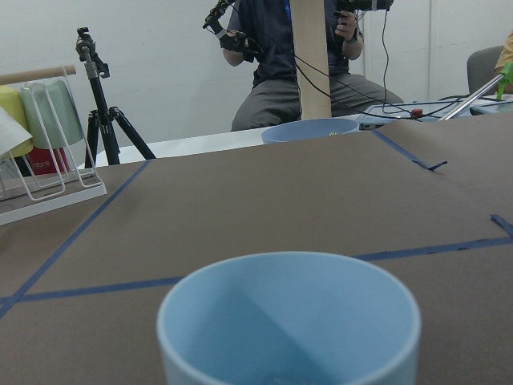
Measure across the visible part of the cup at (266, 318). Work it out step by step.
Physical size ≈ 9.8 cm
Endpoints: (158, 318), (420, 318)
Apparent size = 420 - 158 = 262 px
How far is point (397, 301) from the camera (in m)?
0.147
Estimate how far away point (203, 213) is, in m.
0.416
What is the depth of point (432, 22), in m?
2.327
